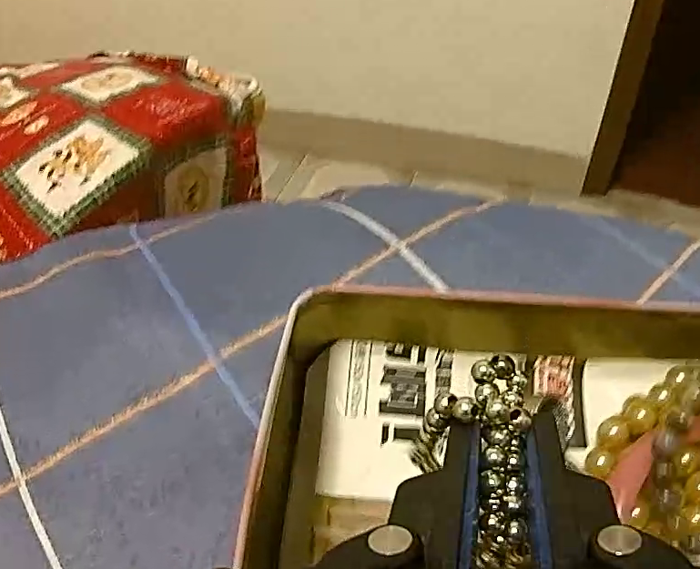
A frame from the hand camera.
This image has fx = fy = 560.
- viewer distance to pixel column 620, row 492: 141 millimeters
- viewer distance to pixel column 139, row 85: 435 millimeters
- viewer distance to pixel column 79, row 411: 190 millimeters
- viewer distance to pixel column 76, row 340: 211 millimeters
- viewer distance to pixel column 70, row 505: 165 millimeters
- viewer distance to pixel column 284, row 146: 1477 millimeters
